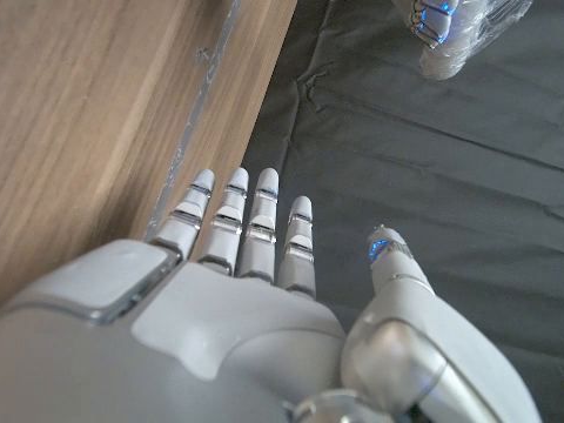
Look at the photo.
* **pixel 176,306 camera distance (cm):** 6.3
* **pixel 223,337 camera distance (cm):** 6.1
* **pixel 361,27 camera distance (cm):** 58.1
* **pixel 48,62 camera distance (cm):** 11.4
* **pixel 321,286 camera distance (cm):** 51.0
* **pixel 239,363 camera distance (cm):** 5.9
